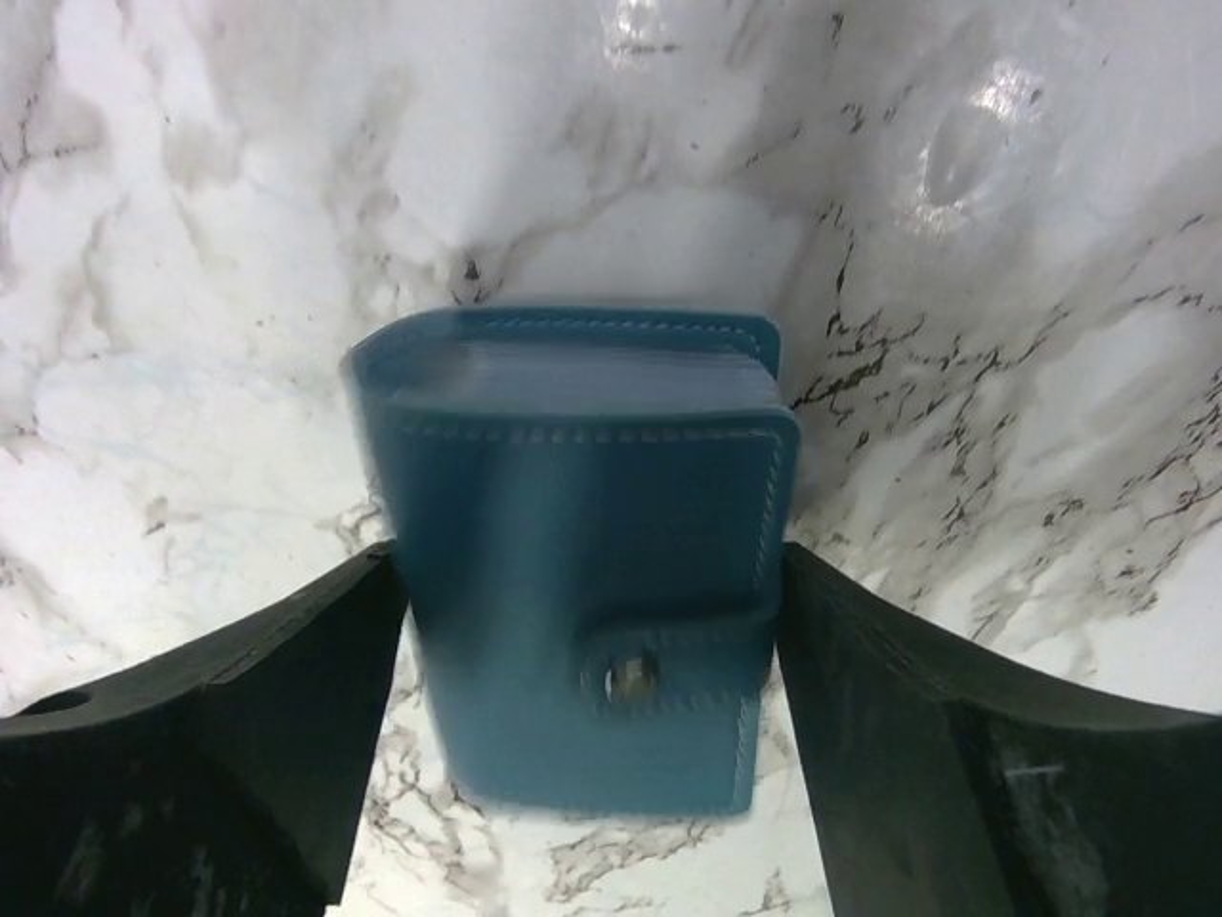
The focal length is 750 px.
Q: For my lab report, what is the width of the card holder?
(a) 2.5 inches
(b) 11.8 inches
(c) 5.5 inches
(d) 25.5 inches
A: (a)
Q: Guess the length of the card holder.
(a) 18.7 inches
(b) 3.9 inches
(c) 8.5 inches
(d) 40.8 inches
A: (b)
Q: From where this photo was taken, how far away is the card holder?
(a) 8.8 inches
(b) 2.2 inches
(c) 4.4 inches
A: (c)
